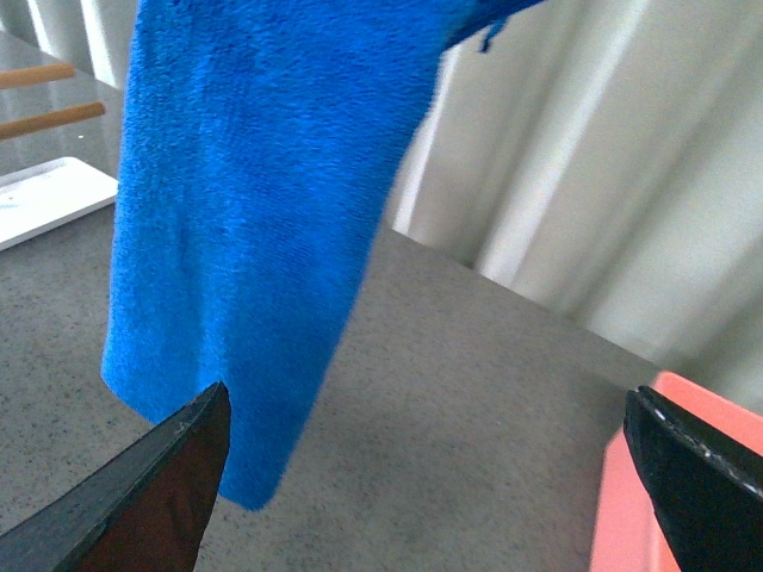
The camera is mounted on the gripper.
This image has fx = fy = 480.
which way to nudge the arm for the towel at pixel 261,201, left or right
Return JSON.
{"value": "left"}

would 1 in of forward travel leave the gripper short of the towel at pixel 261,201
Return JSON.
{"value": true}

